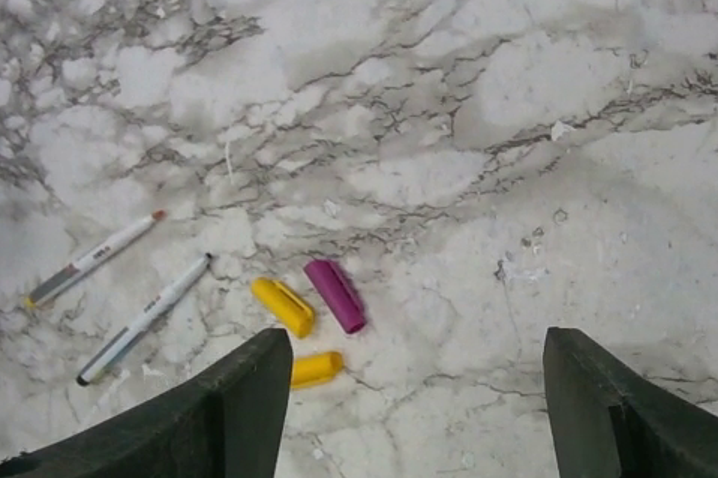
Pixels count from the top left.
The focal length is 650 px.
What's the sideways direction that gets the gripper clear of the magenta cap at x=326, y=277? Right.
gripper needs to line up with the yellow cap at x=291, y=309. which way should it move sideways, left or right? Left.
